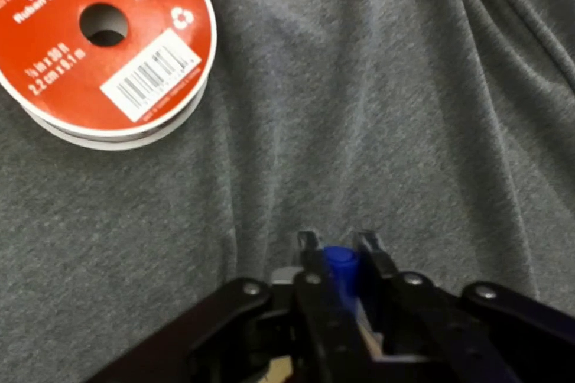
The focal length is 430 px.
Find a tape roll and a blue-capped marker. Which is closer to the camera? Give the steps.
Tape roll: pixel (101, 64), depth: about 18.9 cm
Blue-capped marker: pixel (340, 256), depth: about 15.7 cm
Depths: 15.7 < 18.9
Answer: blue-capped marker
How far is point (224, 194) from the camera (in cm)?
21.6
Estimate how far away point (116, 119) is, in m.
0.187
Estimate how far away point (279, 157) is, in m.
0.226
